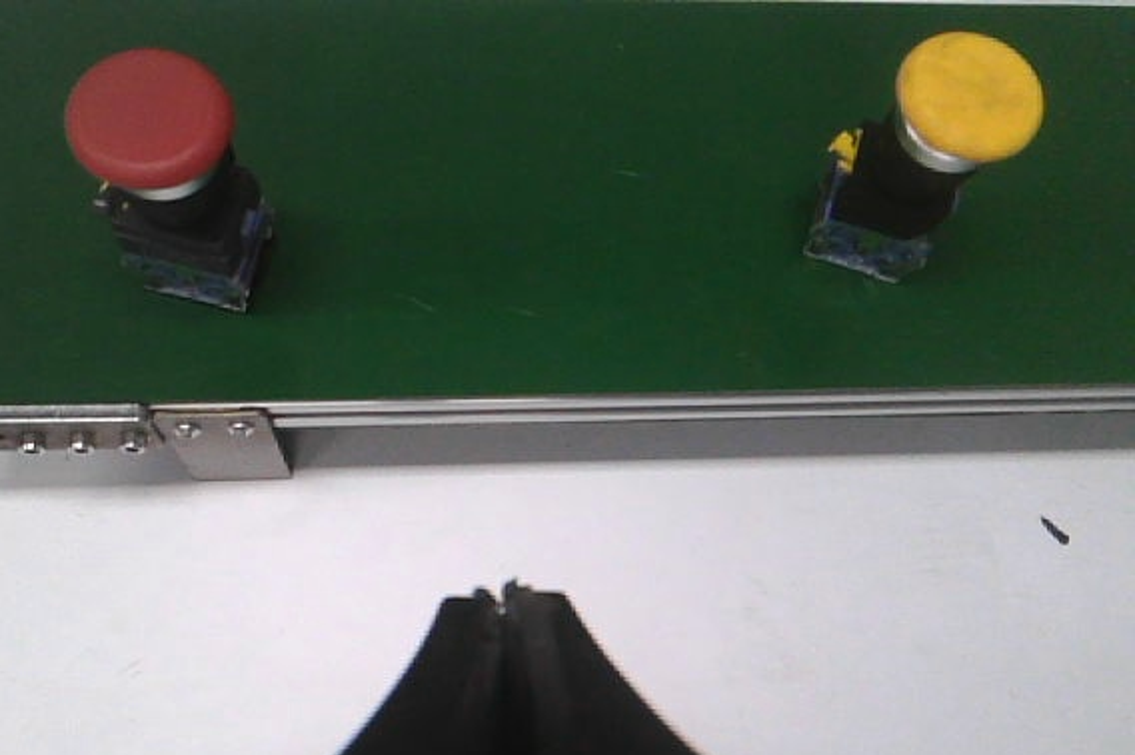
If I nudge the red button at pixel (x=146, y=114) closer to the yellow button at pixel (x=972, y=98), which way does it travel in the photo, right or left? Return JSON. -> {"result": "right"}
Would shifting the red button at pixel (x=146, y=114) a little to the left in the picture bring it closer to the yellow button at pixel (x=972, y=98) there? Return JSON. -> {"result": "no"}
